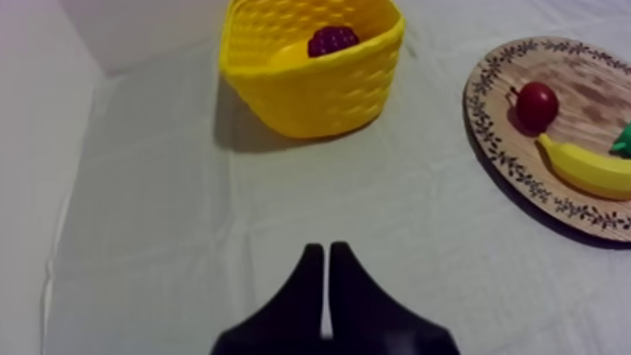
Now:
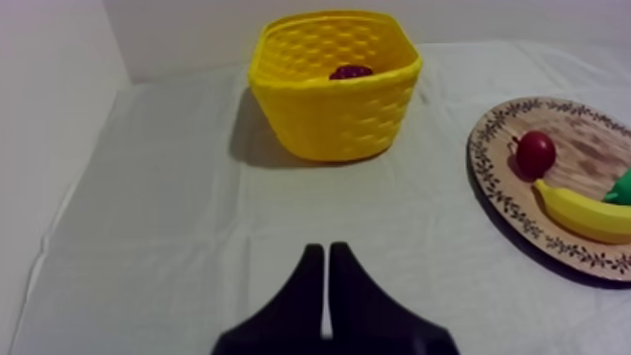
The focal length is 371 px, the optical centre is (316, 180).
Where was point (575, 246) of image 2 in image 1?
[585, 207]
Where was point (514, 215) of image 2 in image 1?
[519, 178]
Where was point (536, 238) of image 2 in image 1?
[544, 201]
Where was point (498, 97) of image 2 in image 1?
[491, 41]
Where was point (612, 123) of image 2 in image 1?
[613, 61]
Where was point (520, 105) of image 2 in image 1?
[515, 48]
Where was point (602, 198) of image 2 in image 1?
[610, 149]
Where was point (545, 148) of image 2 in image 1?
[546, 100]
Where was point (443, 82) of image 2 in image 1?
[430, 30]
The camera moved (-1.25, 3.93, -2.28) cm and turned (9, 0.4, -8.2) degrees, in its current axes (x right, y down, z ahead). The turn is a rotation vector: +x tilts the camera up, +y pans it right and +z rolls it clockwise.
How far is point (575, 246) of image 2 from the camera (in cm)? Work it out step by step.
Match in image 1: (585, 207)
Lens distortion: too large to triangulate
Depth ≈ 29.6 cm
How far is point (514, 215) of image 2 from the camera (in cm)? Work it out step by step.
Match in image 1: (519, 178)
Lens distortion: too large to triangulate
Depth ≈ 33.6 cm
